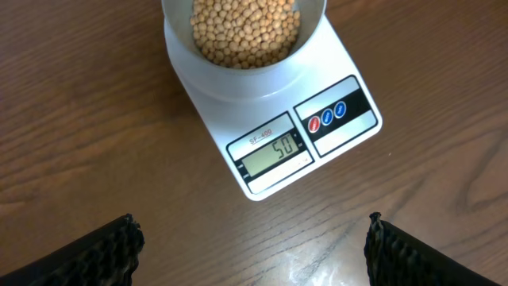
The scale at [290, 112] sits 164 mm from the gripper's fingertips.
